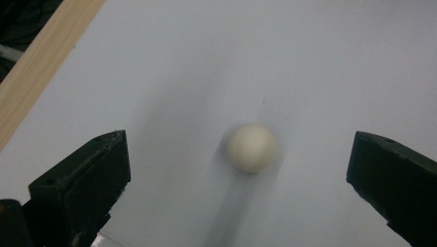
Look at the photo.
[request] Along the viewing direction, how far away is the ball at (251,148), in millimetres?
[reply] 165mm
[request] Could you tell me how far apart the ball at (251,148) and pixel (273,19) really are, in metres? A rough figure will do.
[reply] 0.16m
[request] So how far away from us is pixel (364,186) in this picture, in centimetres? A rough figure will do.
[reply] 8cm
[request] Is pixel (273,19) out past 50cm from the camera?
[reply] no
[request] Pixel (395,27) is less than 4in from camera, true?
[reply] no
